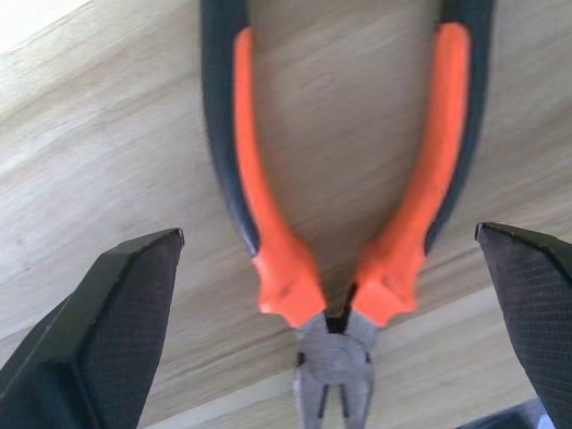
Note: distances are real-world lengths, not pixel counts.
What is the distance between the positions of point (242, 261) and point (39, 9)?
0.316 feet

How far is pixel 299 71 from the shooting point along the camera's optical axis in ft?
0.40

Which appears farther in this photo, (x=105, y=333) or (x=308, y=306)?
(x=308, y=306)

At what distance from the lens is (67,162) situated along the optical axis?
0.13 m

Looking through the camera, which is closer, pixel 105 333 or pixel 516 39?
pixel 105 333

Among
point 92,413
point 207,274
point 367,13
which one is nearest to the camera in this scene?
point 92,413

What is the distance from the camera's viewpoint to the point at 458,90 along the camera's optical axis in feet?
0.35

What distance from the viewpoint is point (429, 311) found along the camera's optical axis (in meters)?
0.15

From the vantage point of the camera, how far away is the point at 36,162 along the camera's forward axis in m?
0.13

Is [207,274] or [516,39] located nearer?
[516,39]

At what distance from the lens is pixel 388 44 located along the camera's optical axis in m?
0.12

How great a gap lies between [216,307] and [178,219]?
37mm

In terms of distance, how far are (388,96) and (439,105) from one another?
0.051ft

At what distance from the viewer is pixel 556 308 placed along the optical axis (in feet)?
0.24

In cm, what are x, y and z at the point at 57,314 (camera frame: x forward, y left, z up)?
(6.7, 3.6, -1.6)

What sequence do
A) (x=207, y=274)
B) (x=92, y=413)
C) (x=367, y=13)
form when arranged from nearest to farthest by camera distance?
(x=92, y=413)
(x=367, y=13)
(x=207, y=274)

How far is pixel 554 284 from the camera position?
75mm

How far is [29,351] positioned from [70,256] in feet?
0.31

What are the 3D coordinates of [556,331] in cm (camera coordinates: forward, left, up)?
(7.5, -4.7, -2.1)

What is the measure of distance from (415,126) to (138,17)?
8.4cm

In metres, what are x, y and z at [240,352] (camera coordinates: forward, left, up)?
(0.166, 0.017, -0.053)

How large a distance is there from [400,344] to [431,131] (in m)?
0.08

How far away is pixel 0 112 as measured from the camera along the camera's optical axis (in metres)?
0.13
